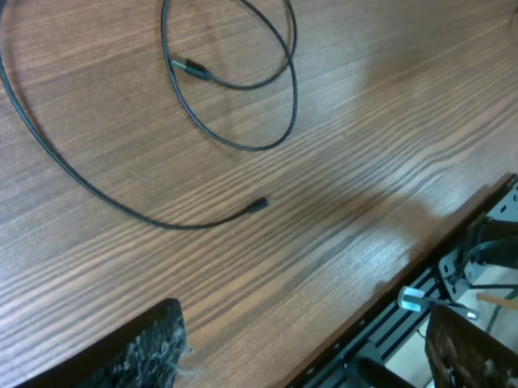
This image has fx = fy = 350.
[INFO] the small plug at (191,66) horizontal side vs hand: Left
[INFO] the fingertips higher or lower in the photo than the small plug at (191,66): Lower
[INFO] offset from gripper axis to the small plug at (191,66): Left: 0.104 meters and up: 0.039 meters
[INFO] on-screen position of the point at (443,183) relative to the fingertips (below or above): Above
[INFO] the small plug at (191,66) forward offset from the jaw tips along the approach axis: 0.254 meters
